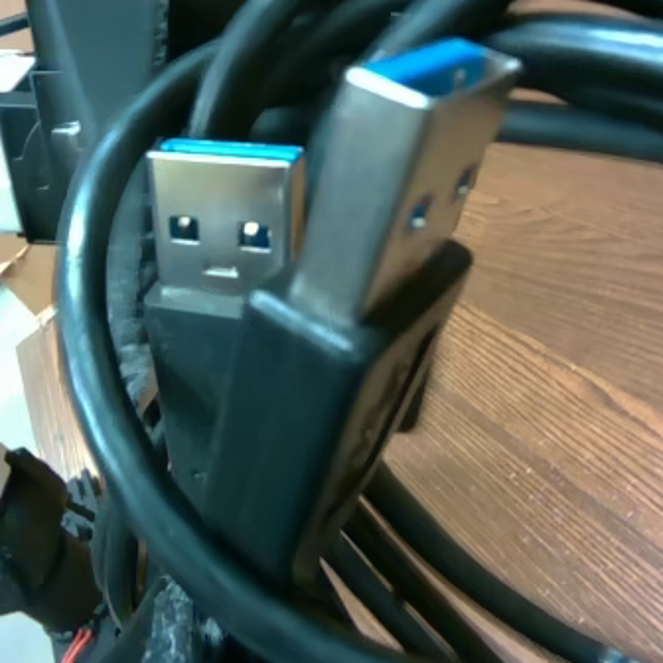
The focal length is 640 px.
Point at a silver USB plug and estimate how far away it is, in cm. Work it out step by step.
Location: (227, 182)
Opposite edges: (225, 143), (225, 294)
Span in pixels = 294 - 143 = 151 px
Physical span ≈ 1.9 cm
Depth = focal length × physical span / span in pixels = 640 × 1.9 / 151 = 8.1 cm
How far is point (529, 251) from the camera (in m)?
0.57
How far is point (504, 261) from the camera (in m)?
0.57
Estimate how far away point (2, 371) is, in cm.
257.3
